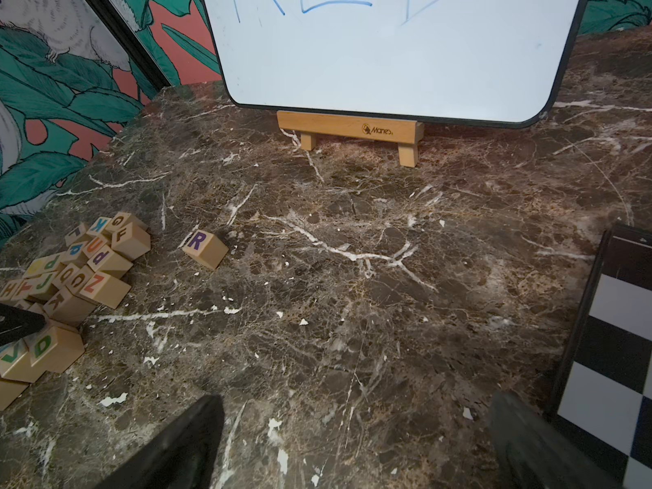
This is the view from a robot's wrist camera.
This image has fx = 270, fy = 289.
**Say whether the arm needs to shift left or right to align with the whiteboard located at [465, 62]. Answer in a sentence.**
Compared with the jaws, the whiteboard is off to the right.

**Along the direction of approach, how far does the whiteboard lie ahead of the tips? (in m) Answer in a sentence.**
Ignoring sideways offset, the whiteboard is ahead of the fingertips along the gripper's pointing direction by 0.234 metres.

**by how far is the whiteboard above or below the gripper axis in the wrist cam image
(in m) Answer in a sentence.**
The up/down offset of the whiteboard from the tool axis, in the gripper's frame, is 0.120 metres up.

